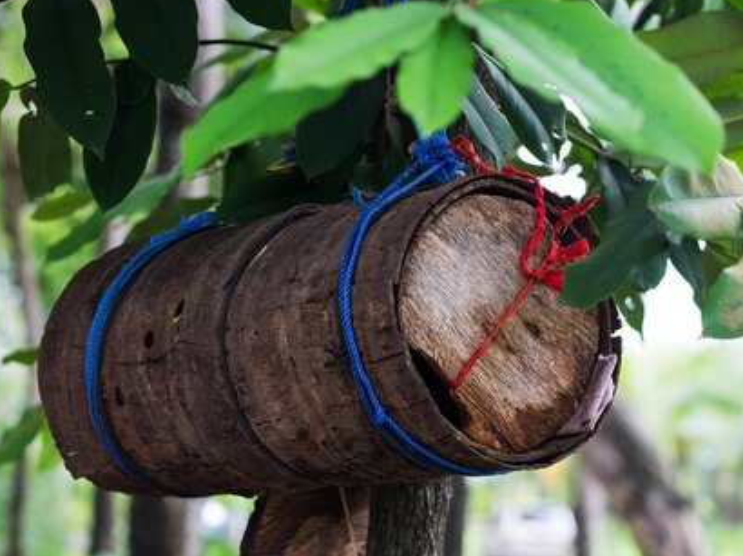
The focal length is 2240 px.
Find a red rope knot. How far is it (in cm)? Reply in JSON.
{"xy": [531, 249], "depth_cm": 162.0}
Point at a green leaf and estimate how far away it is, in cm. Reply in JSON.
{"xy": [602, 76], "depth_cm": 123.0}
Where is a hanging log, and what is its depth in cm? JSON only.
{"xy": [283, 361], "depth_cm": 159.7}
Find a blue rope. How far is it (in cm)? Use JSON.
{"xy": [412, 178], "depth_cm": 168.3}
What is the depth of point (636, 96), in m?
1.226
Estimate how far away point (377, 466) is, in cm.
159.0
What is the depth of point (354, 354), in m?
1.540
